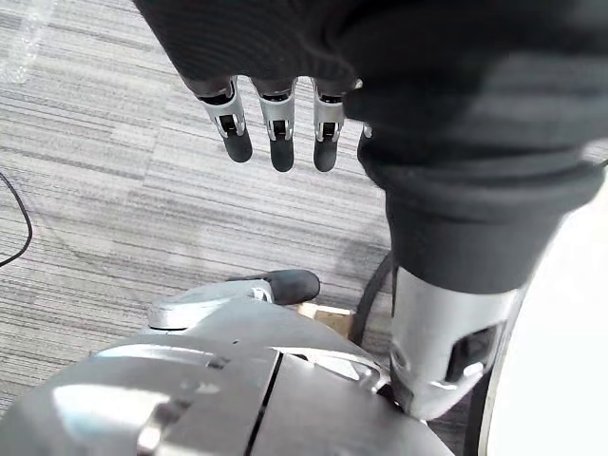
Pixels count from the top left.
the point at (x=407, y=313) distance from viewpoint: 8 cm
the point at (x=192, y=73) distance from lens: 10 cm
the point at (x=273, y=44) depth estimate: 8 cm
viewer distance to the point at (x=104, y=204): 54 cm
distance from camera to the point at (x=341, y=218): 58 cm
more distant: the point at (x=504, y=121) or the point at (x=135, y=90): The point at (x=135, y=90)
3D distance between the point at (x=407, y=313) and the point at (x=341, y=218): 51 cm
